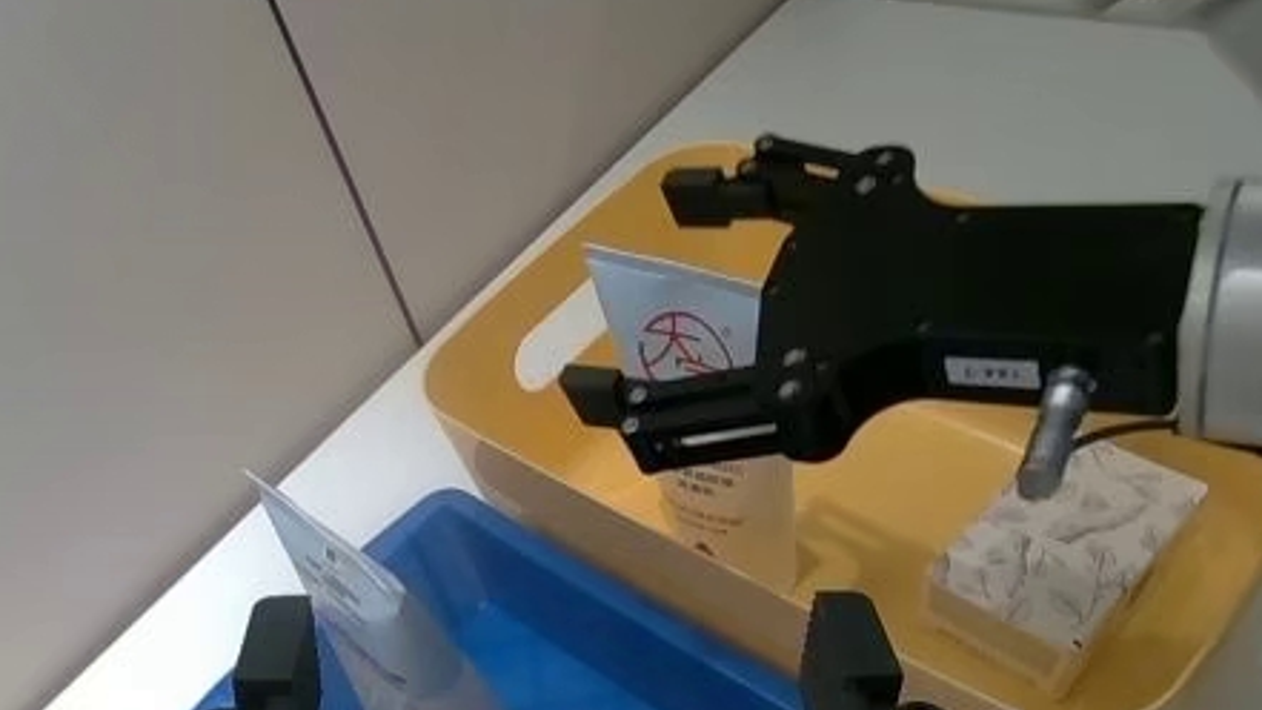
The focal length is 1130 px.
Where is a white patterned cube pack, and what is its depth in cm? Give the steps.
Location: (1063, 562)
Endpoints: (979, 650), (1132, 456)
Apparent size = √((1132 − 979)² + (650 − 456)²) = 247 px
Actual size ≈ 10.0 cm
Distance = focal length × actual size ÷ apparent size = 1130 × 10.0 ÷ 247 = 45.7 cm
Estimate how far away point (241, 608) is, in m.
0.557
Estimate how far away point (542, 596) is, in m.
0.473
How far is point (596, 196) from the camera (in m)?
0.750
